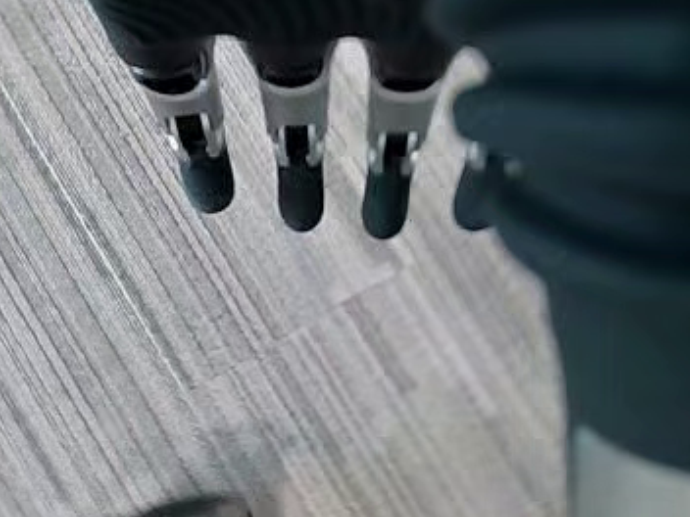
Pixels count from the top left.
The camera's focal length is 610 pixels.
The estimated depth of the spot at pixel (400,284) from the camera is 62.8 cm.
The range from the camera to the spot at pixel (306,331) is 59.5 cm.
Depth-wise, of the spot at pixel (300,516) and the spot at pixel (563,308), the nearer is the spot at pixel (563,308).
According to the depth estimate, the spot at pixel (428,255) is 64.4 cm from the camera.
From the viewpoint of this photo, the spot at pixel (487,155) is 6.4 cm away.
